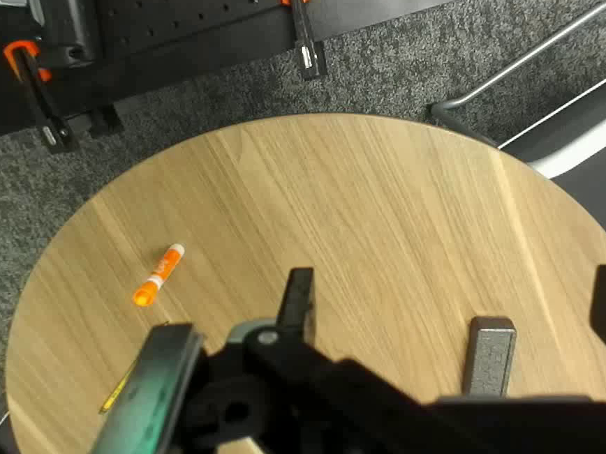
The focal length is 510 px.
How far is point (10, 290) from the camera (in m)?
1.43
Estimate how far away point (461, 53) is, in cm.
125.8
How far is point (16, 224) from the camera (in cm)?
135.5
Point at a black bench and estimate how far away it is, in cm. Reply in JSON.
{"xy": [190, 9], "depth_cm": 53.4}
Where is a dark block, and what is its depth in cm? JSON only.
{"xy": [490, 360], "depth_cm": 66.3}
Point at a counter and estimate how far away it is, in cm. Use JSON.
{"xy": [366, 225], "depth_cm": 61.6}
